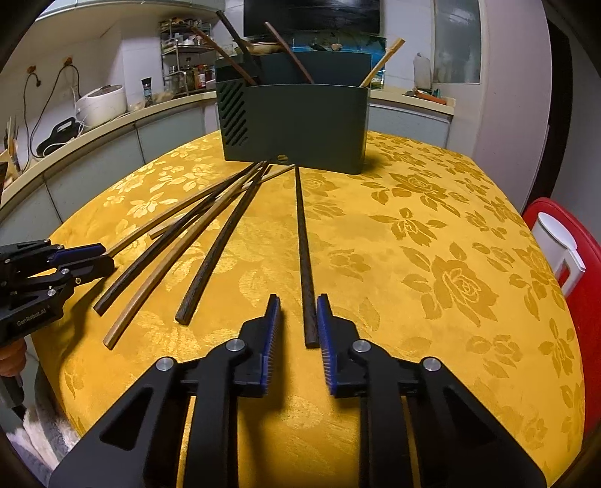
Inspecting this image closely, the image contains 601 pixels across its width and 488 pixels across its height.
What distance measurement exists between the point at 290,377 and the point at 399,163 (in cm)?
34.4

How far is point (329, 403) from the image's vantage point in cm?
8.9

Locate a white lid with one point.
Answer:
(557, 230)

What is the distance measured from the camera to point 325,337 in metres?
0.086

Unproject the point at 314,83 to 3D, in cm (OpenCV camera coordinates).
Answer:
(2.1, -21.0, 24.5)

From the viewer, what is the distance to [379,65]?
0.180 metres

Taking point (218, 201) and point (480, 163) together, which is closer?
point (218, 201)

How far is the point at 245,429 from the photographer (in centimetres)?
7.8

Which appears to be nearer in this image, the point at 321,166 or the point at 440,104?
the point at 321,166

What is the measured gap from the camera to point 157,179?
0.295m

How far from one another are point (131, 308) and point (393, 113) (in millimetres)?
1027

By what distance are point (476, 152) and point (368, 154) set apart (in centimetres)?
52.6

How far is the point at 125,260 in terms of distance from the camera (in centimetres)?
16.1

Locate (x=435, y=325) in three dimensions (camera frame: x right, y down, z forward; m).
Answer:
(0.084, 0.048, 0.118)

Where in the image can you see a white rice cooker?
(101, 102)

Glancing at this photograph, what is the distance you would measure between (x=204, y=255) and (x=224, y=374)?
120mm

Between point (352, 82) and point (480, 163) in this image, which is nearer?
point (352, 82)

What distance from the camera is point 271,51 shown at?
35.71 inches

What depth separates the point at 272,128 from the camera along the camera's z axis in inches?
10.91
